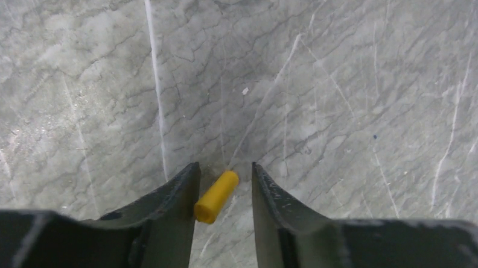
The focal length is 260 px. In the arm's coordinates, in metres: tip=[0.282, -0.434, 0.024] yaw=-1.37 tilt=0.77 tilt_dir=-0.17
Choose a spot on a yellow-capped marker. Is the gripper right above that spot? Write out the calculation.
Yellow-capped marker: pixel (209, 205)
Going straight down, the gripper lands at: (221, 164)
Offset right in the picture: about -0.015 m
Offset up in the picture: about -0.010 m
Picture right, in the arm's axes = (cos(yaw), sin(yaw)) = (cos(-1.37), sin(-1.37)) = (0.199, -0.980)
Picture up, in the arm's axes = (-sin(yaw), cos(yaw)) = (0.980, 0.199)
Move = offset right * picture right + offset up * picture up = -0.015 * (0.199, -0.980) + (-0.010) * (0.980, 0.199) = (-0.013, 0.013) m
Goal = tip + move = (0.282, -0.434) + (-0.013, 0.013) = (0.269, -0.421) m
Distance to move = sqrt((-0.013)^2 + 0.013^2) = 0.018 m
Lined up (within 0.02 m)? 0.018 < 0.02, so yes
